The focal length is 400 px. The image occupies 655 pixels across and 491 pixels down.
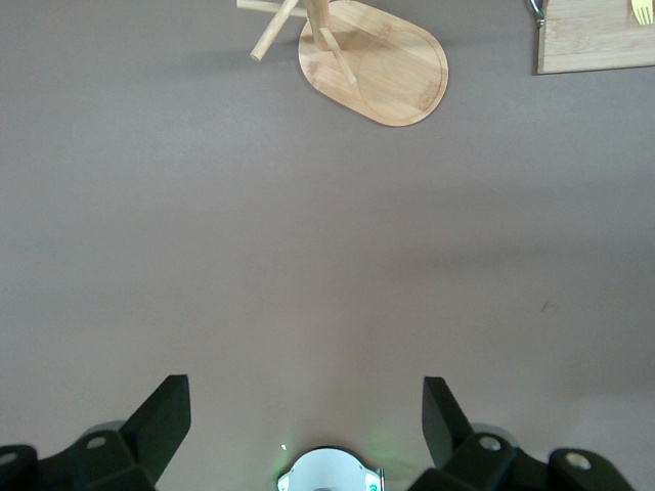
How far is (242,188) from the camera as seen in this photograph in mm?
618

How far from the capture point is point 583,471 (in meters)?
0.093

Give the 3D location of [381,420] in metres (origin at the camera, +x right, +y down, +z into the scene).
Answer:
(0.091, 0.308, 0.712)

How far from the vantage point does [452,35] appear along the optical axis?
1.830 ft

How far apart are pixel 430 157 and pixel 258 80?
27.9 centimetres

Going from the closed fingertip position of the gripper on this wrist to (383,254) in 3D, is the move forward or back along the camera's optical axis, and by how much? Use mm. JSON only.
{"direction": "forward", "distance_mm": 473}

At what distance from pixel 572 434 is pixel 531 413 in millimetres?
88

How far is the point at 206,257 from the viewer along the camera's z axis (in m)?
0.647

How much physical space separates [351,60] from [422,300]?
383mm

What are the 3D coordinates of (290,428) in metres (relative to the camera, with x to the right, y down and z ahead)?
(-0.074, 0.326, 0.722)

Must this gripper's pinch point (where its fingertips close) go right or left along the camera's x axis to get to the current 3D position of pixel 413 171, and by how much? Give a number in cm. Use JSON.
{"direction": "right", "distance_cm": 13.7}

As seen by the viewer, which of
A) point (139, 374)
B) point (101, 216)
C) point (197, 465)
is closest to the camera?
point (101, 216)

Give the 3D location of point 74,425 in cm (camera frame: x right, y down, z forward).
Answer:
(-47.8, 32.7, 73.3)

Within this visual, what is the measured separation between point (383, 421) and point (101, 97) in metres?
0.706

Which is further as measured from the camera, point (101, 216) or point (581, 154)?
point (101, 216)

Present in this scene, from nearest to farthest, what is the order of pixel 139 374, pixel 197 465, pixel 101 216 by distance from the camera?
pixel 101 216 < pixel 139 374 < pixel 197 465

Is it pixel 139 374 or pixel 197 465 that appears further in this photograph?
pixel 197 465

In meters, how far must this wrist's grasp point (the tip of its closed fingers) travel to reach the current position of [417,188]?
0.494

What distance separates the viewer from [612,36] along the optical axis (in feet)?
1.769

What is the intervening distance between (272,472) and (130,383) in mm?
312

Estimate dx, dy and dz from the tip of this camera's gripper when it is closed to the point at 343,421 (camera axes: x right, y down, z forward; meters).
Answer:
(0.033, 0.249, 0.551)

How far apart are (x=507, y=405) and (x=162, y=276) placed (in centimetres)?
63.7

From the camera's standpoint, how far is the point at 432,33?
0.558 metres

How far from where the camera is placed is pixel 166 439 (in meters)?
0.130

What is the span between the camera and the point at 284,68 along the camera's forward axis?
1.885 feet

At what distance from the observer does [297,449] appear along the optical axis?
28.83 inches

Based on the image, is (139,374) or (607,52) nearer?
(607,52)
